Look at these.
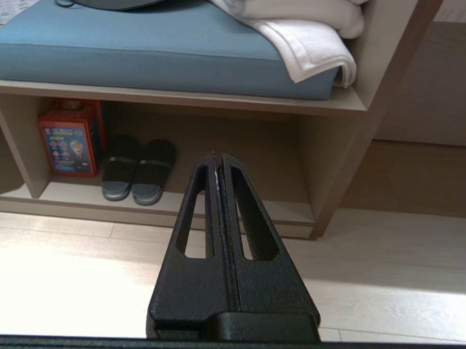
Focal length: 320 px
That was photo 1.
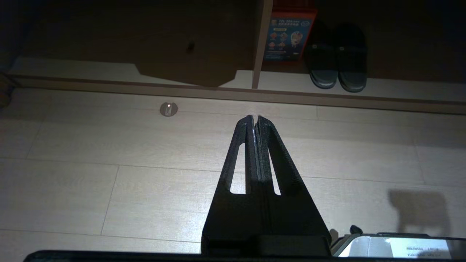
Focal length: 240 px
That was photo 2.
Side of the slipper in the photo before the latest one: left.
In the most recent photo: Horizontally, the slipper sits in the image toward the right.
